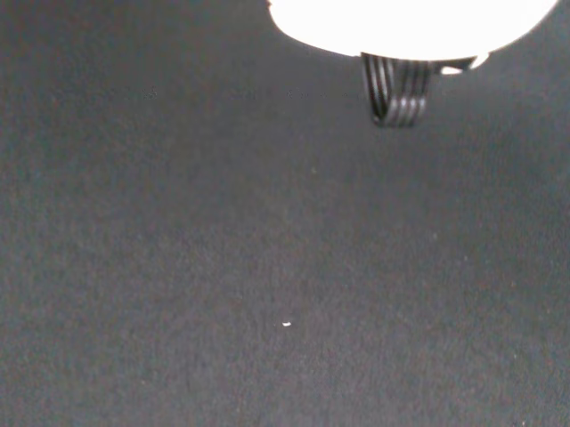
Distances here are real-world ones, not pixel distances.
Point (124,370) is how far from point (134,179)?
It comes to 8.2 cm.
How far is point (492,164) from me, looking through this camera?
21.4 cm.
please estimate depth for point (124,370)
It's roughly 23.3 cm from the lens.
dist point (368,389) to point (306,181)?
approx 8.9 cm
